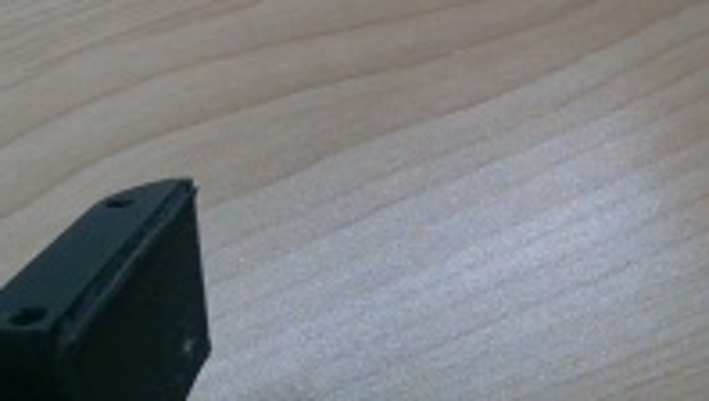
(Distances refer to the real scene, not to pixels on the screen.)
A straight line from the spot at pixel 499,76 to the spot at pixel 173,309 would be 9 centimetres long.
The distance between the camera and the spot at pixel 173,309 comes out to 10 centimetres.
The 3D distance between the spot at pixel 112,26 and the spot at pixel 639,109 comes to 11 centimetres.
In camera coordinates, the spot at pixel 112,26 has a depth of 17 centimetres.
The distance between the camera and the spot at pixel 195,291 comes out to 11 centimetres.
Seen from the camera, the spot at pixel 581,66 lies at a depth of 17 centimetres.
